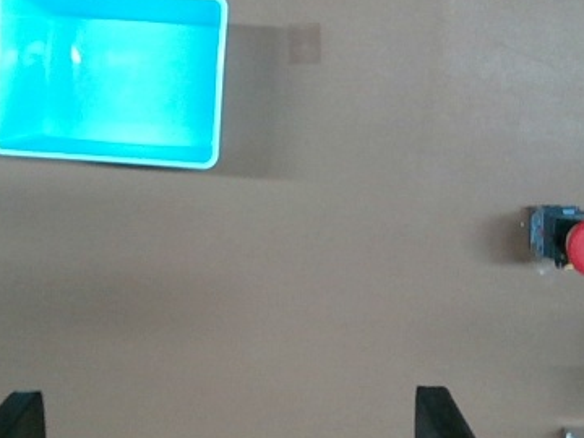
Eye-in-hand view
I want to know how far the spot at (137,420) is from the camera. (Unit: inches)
19.7 in
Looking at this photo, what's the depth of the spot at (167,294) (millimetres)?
484 mm
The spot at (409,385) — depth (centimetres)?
50.3 cm
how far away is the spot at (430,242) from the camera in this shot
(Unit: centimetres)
48.5 cm
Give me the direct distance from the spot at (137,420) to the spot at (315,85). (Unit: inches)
11.6 in
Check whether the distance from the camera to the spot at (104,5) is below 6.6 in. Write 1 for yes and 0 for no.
0
